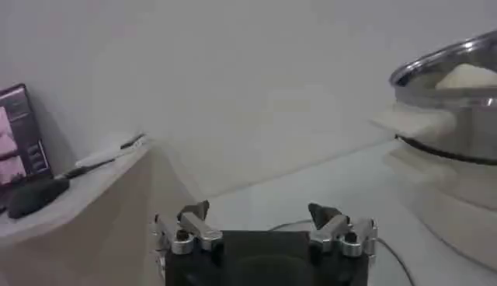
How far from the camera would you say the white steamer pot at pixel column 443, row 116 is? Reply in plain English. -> I'd say 24.7 cm.
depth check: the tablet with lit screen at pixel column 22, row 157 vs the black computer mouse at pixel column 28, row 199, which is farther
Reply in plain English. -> The tablet with lit screen is further.
